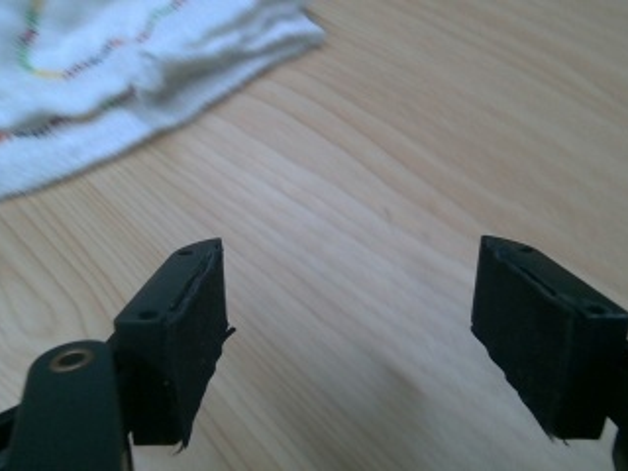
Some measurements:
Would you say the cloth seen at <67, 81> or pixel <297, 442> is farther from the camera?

cloth seen at <67, 81>

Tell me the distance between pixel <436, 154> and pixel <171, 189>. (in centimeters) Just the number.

10.6

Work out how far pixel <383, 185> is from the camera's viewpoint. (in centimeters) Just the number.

16.5

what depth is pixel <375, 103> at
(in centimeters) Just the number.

18.8

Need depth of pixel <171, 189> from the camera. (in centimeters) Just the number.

15.8

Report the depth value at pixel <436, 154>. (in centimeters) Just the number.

17.5

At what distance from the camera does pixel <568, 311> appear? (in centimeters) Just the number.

6.8

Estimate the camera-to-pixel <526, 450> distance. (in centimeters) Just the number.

11.9

